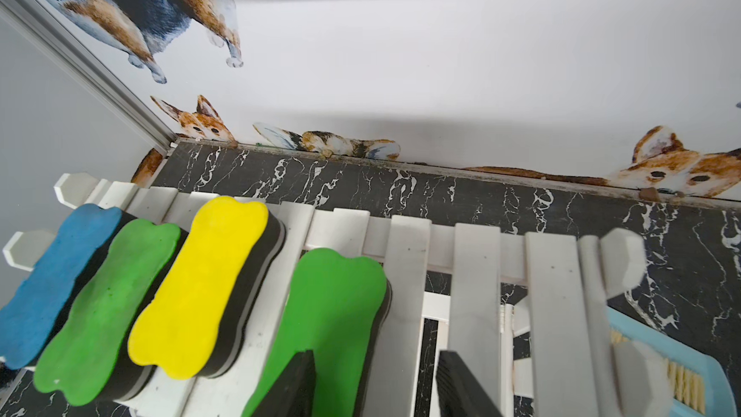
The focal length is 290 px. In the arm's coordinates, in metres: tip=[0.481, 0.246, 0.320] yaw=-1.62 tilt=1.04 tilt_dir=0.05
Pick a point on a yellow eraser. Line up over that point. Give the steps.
Yellow eraser: at (172, 338)
Where the gripper would land: (387, 371)
Gap right in the picture: about -0.083 m
Gap up in the picture: about 0.009 m
Picture right, in the arm's axes = (cos(yaw), sin(yaw)) = (cos(-1.62), sin(-1.62)) = (-0.049, -0.999)
Picture up, in the arm's axes = (-sin(yaw), cos(yaw)) = (0.999, -0.049)
Move = gap right * picture right + gap up * picture up = -0.083 * (-0.049, -0.999) + 0.009 * (0.999, -0.049) = (0.013, 0.082) m
Target = tip + move = (0.481, 0.246) + (0.013, 0.082) = (0.494, 0.328) m
Length of the move = sqrt(0.013^2 + 0.082^2) = 0.083 m
Already lined up (within 0.02 m)? 0.083 >= 0.02, so no
